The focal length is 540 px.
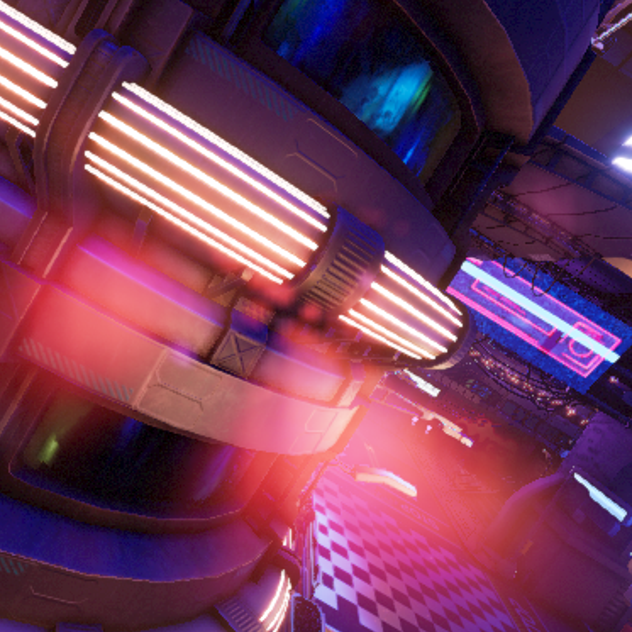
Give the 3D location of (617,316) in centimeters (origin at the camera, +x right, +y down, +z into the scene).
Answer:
(1577, -3, 2947)

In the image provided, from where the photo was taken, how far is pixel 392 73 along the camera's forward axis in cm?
550

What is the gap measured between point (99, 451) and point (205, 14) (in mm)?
4311

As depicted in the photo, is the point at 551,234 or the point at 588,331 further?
the point at 588,331

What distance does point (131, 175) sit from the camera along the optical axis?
3.85 meters

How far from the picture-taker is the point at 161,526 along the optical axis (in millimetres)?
6000

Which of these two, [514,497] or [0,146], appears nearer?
[0,146]

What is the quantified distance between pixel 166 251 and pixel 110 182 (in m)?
1.02

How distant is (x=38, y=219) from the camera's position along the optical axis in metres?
4.31

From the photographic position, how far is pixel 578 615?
30.7 m

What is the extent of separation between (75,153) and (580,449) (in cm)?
3647

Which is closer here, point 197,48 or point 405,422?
point 197,48

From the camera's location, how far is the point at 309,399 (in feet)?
19.7

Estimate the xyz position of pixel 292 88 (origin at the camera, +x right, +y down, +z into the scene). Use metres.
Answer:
(-0.23, -2.08, 4.95)

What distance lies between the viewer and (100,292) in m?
4.69

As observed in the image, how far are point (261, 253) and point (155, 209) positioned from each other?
0.87 meters

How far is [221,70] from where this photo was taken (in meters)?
4.28

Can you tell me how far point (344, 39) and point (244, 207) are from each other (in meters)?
2.34

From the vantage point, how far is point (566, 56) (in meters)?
6.18

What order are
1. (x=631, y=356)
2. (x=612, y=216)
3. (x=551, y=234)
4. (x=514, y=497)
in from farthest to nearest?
(x=514, y=497)
(x=631, y=356)
(x=551, y=234)
(x=612, y=216)

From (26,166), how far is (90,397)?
2175 mm

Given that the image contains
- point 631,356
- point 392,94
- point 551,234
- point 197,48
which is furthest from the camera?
point 631,356

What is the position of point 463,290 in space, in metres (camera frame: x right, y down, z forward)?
(7.69, -1.37, 29.14)
